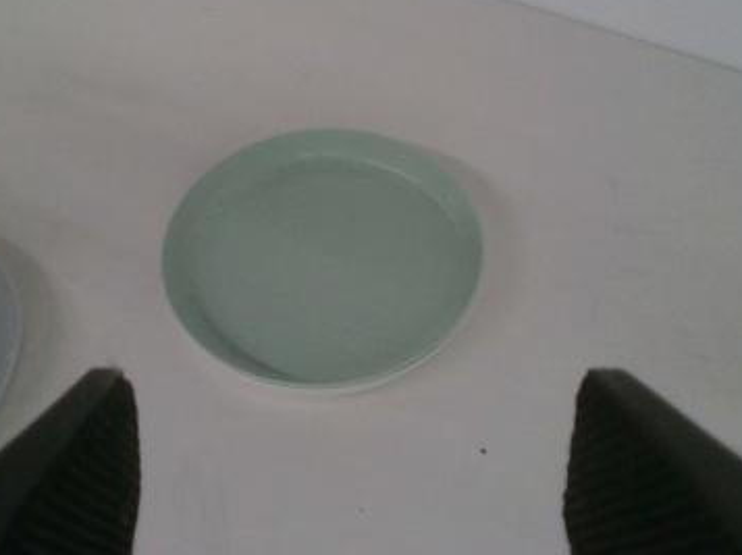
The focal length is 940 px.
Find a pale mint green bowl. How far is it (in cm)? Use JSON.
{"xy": [321, 252], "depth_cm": 55.4}
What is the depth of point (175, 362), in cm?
51.4
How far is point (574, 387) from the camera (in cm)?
48.4
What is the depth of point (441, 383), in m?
0.49
